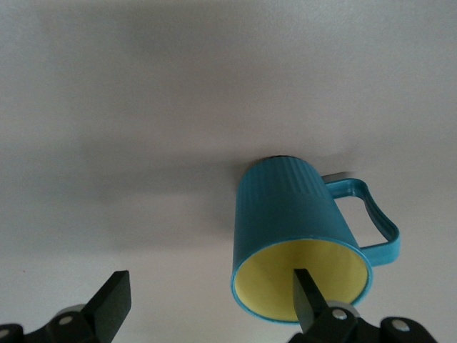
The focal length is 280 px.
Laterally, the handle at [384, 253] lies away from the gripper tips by 10.3cm to the right.
